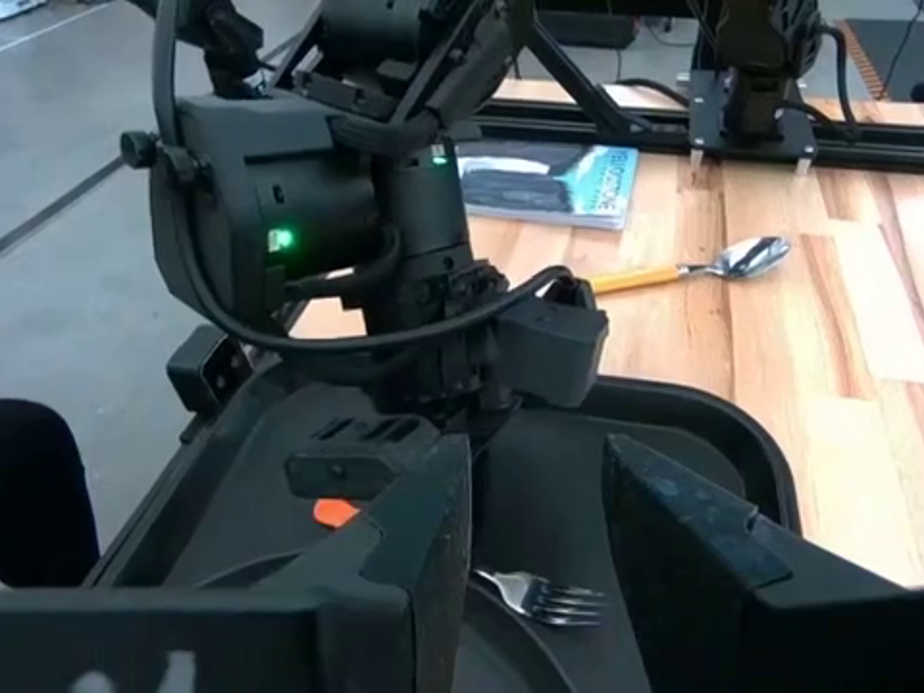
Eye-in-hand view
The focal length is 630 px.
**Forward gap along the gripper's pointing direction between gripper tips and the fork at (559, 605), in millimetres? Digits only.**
158

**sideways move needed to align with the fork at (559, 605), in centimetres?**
right by 2.8

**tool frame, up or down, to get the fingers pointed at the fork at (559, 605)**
down

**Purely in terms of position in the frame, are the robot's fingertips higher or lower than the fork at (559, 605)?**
higher

